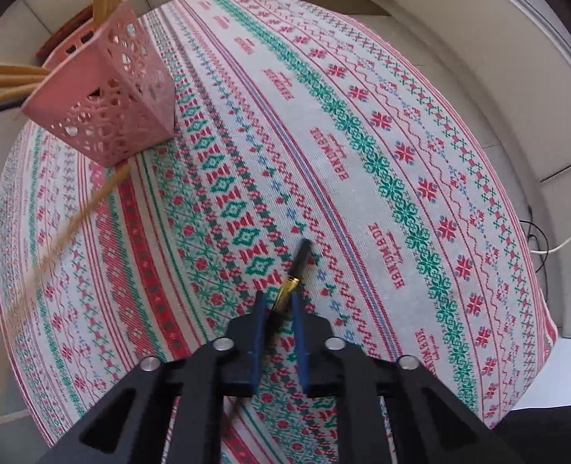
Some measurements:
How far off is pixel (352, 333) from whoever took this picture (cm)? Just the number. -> 12.0
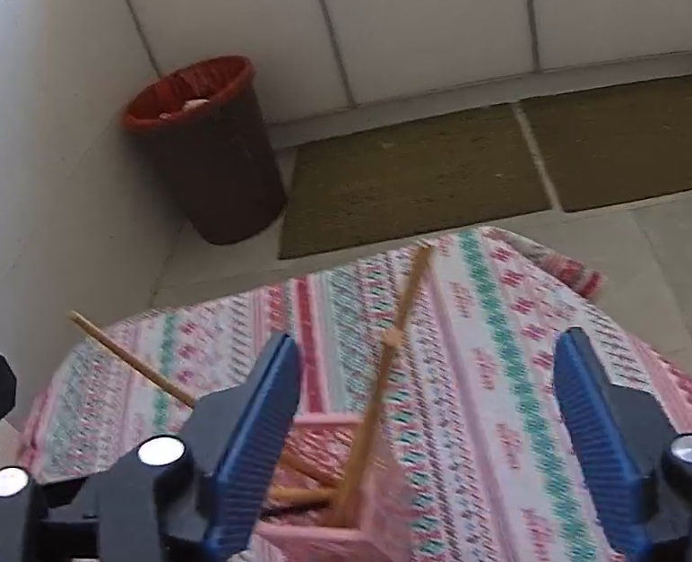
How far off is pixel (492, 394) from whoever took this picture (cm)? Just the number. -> 40.2
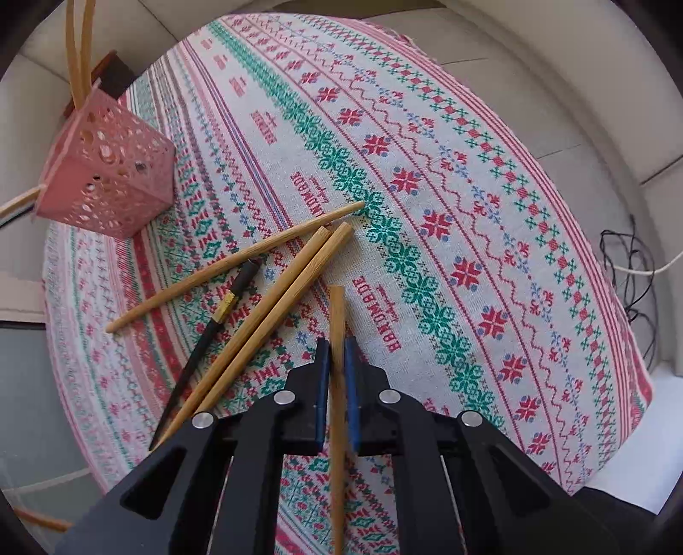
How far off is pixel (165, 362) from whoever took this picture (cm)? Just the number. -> 15.1
